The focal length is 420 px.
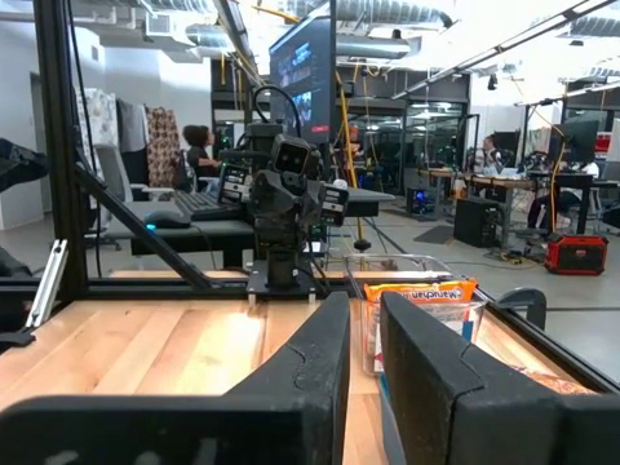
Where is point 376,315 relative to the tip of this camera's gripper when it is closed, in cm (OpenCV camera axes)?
(6.1, 7.7, 37.2)

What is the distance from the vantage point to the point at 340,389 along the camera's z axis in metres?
0.07

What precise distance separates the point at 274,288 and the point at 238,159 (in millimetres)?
240

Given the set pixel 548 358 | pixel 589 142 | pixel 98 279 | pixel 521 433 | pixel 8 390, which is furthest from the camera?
pixel 589 142

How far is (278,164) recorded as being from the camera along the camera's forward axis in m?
0.60

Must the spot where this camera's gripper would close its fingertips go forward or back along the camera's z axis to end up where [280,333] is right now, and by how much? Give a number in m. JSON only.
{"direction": "forward", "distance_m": 0.513}

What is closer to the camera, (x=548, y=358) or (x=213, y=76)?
(x=548, y=358)

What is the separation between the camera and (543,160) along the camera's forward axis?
405.6cm

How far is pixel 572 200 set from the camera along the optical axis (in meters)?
3.99

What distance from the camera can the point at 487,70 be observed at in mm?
5371

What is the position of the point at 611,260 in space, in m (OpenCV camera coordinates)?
(3.211, 0.295, 4.269)

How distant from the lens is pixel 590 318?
9.200 ft

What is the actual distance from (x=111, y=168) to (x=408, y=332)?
121.97 inches

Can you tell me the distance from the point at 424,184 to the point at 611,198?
256.2cm

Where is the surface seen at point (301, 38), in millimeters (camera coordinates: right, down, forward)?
(-23, -586, 1265)

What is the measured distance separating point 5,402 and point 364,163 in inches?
214.23

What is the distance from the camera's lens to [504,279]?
142.63 inches

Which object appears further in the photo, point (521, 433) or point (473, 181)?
point (473, 181)

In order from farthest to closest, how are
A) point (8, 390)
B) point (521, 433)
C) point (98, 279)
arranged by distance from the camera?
1. point (98, 279)
2. point (8, 390)
3. point (521, 433)

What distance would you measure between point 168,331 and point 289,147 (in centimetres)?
32.2

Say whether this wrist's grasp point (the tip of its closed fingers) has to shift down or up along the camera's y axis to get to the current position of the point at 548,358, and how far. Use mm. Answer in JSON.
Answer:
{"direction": "down", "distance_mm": 152}

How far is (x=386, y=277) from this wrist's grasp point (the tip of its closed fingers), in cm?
76.2

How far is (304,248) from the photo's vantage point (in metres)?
0.80

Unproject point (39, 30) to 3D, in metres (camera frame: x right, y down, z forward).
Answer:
(-0.415, -0.311, 0.661)

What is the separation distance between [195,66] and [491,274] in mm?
4295

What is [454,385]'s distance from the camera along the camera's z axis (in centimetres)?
6.1

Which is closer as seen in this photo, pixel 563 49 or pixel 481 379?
pixel 481 379
